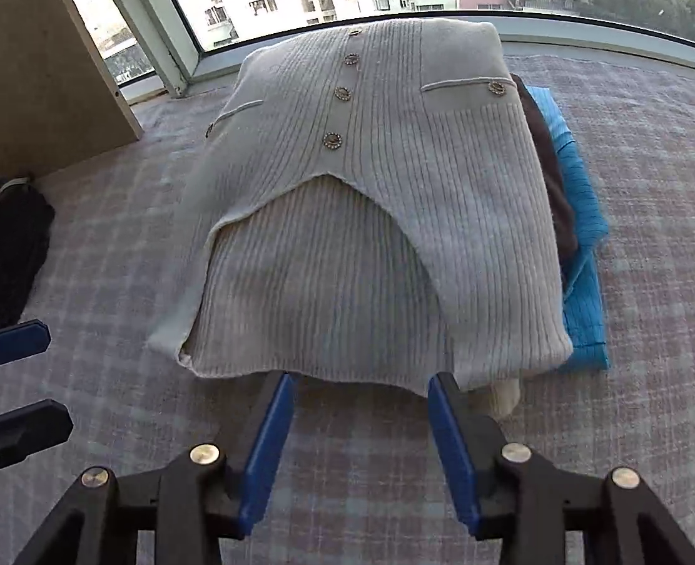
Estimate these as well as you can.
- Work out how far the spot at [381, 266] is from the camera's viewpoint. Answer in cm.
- About 19.5 cm from the camera.
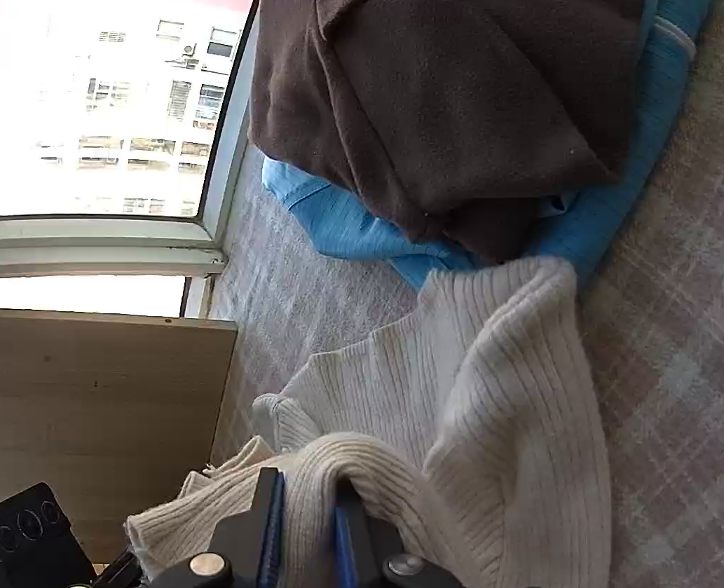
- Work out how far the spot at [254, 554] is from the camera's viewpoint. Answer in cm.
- About 7.1 cm from the camera.
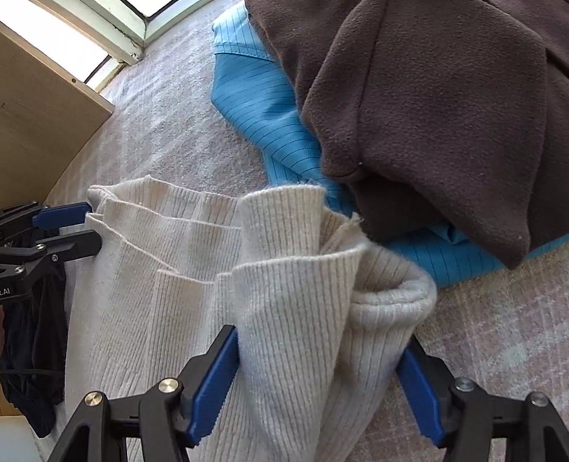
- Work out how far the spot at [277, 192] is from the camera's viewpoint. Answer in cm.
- About 9.9 cm from the camera.
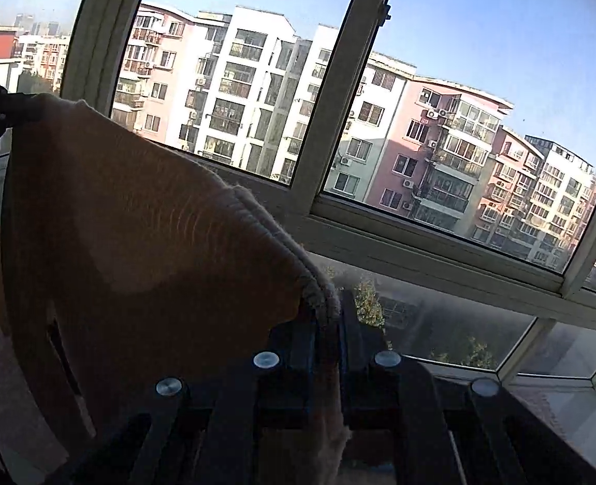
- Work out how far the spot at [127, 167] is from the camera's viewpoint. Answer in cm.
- About 14.5 cm from the camera.
